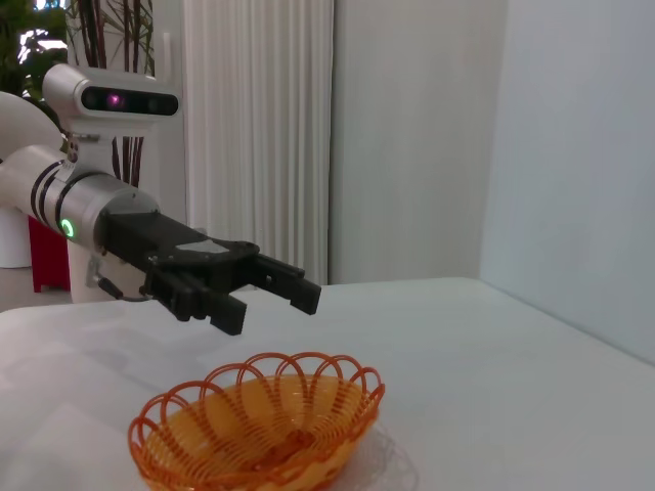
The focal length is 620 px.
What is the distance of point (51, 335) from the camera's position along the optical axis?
59.7cm

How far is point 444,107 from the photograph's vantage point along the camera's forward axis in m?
1.269

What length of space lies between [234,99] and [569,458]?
1606mm

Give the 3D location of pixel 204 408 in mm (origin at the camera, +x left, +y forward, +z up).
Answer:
(81, 388, -101)

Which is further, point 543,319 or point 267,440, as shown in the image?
point 543,319

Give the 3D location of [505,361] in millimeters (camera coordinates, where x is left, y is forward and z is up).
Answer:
(-155, 564, -104)

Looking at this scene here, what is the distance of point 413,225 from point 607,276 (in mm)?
816

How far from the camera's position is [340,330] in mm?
625

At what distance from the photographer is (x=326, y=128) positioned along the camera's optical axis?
197.0 cm

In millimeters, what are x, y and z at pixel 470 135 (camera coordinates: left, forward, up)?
(-258, 1176, 211)

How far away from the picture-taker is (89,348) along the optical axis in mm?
568

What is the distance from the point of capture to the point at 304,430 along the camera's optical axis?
1.308ft

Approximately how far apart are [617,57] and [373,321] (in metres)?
0.354

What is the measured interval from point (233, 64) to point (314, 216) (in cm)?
53.5

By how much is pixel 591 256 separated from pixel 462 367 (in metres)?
0.204

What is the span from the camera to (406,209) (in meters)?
1.463

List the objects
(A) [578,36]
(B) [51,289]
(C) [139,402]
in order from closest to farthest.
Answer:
(C) [139,402] < (A) [578,36] < (B) [51,289]

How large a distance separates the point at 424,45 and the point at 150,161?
60.79 inches

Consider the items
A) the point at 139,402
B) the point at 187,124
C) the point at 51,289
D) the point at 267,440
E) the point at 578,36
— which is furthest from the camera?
the point at 51,289

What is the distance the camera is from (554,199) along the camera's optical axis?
2.284ft

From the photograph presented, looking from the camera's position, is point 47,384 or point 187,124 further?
point 187,124

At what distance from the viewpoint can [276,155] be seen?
1936 millimetres

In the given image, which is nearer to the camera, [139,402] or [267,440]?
[267,440]
